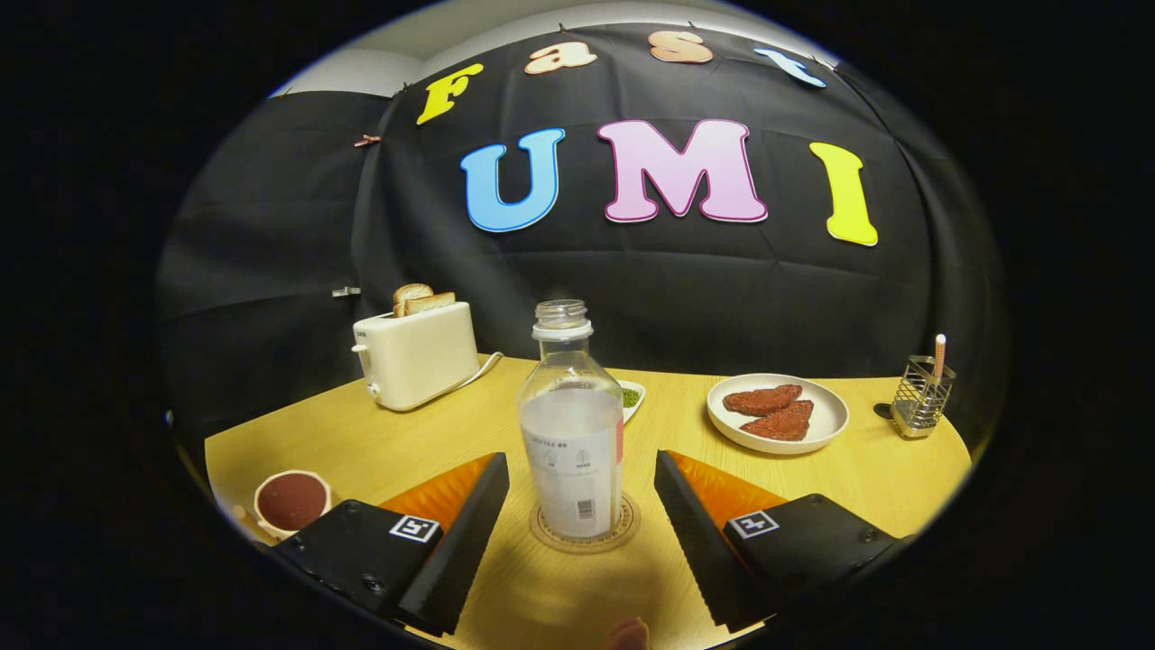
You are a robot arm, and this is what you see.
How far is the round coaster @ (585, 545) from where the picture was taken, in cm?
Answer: 15 cm
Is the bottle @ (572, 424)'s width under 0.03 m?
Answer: No
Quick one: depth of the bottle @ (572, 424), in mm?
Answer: 128 mm
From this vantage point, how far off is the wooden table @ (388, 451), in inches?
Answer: 12 in
